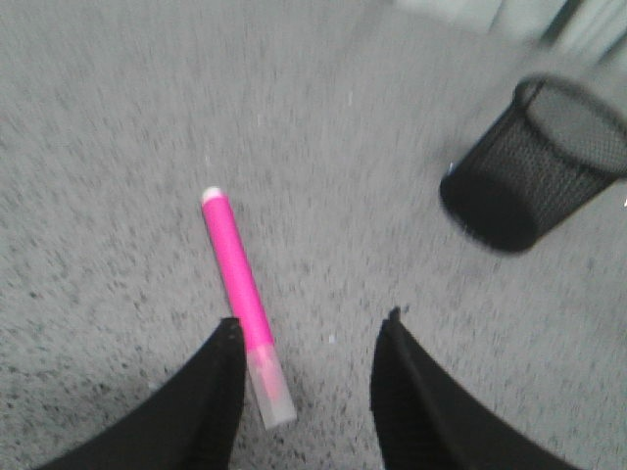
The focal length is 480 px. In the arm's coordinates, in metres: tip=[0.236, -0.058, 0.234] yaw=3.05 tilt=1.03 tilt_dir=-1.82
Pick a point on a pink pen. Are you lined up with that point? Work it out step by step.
Pink pen: pixel (277, 408)
Where the gripper would land if lowered vertically: (228, 456)
Offset right in the picture: about 0.019 m
Offset up in the picture: about 0.020 m
Picture right, in the arm's axes = (cos(yaw), sin(yaw)) = (cos(3.05), sin(3.05)) = (-0.996, 0.091)
Picture up, in the arm's axes = (-sin(yaw), cos(yaw)) = (-0.091, -0.996)
Move = offset right * picture right + offset up * picture up = 0.019 * (-0.996, 0.091) + 0.020 * (-0.091, -0.996) = (-0.021, -0.018) m
Goal = tip + move = (0.236, -0.058) + (-0.021, -0.018) = (0.215, -0.076) m
Distance to move = sqrt((-0.021)^2 + (-0.018)^2) = 0.028 m
Lined up (within 0.02 m)? 0.028 >= 0.02, so no
